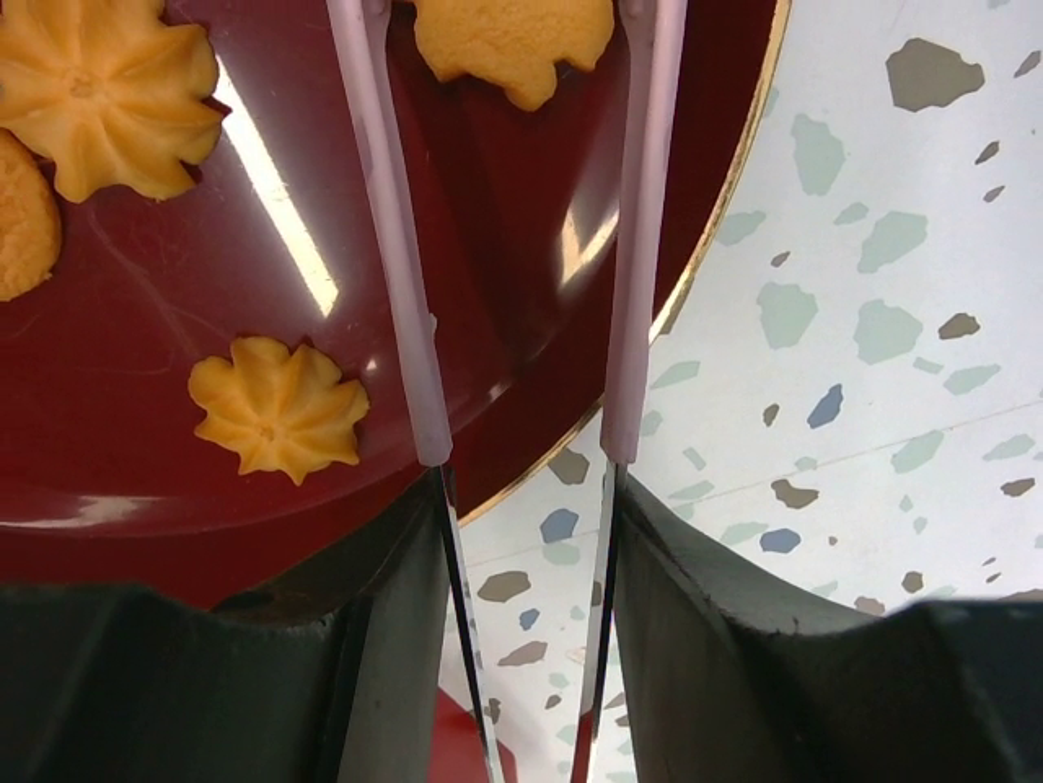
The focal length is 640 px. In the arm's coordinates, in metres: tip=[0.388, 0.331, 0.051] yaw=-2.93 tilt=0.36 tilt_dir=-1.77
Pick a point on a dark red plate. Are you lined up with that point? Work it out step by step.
Dark red plate: at (114, 493)
Going straight down, the gripper lands at: (521, 446)
Gap right in the image ~ -0.112 m
Gap up in the image ~ -0.023 m
Image right, in the arm's axes = (cos(yaw), sin(yaw)) = (cos(-2.93), sin(-2.93)) = (-0.978, -0.210)
Image up, in the arm's axes = (-sin(yaw), cos(yaw)) = (0.210, -0.978)
Move = gap right * image right + gap up * image up = -0.112 * (-0.978, -0.210) + (-0.023) * (0.210, -0.978) = (0.105, 0.046) m
Goal = tip + move = (0.388, 0.331) + (0.105, 0.046) = (0.493, 0.377) m
Length of the move = sqrt(0.105**2 + 0.046**2) = 0.115 m
Lined up (within 0.02 m)? 0.115 >= 0.02, so no
